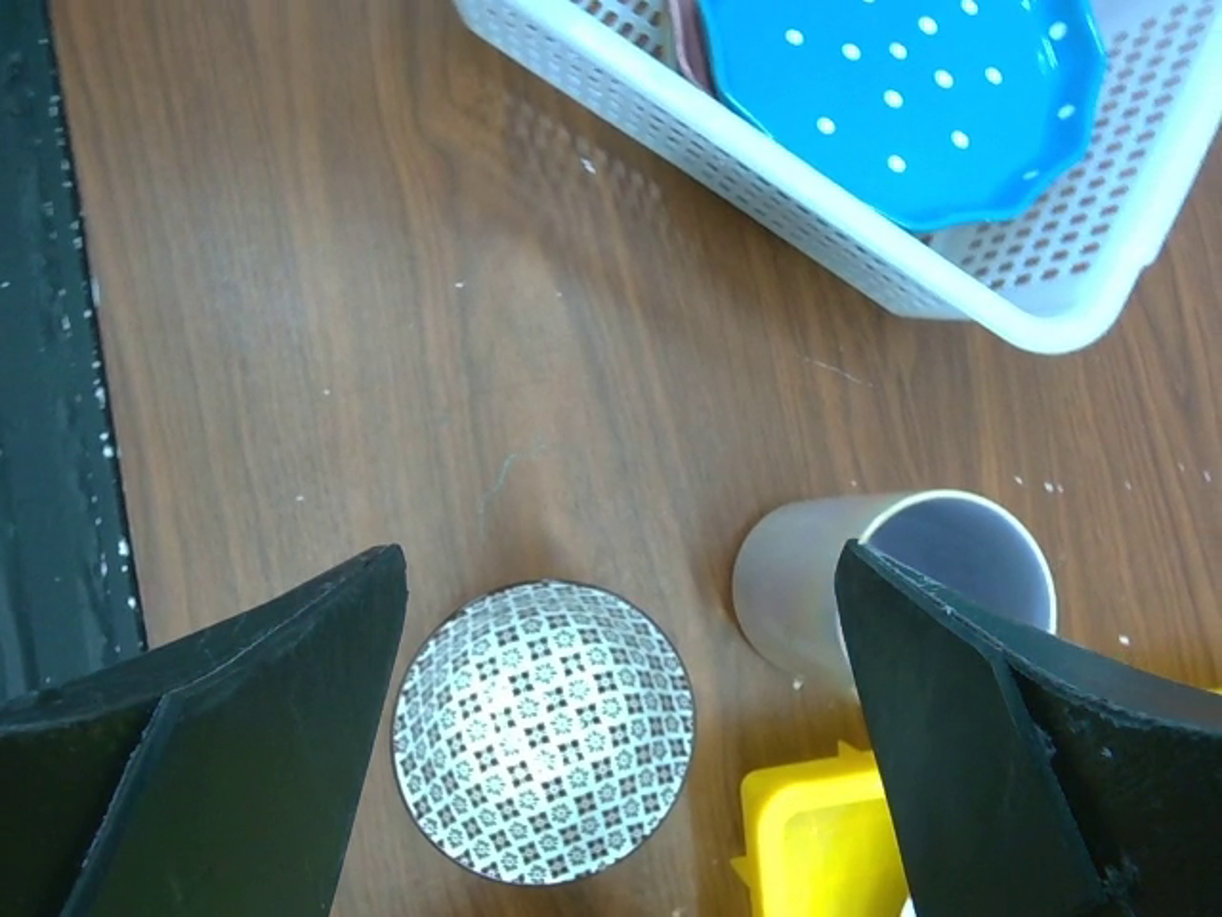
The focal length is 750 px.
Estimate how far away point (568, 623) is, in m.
0.33
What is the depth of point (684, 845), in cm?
35.4
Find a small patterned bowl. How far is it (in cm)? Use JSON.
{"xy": [545, 717], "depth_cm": 33.6}
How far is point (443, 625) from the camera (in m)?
0.28
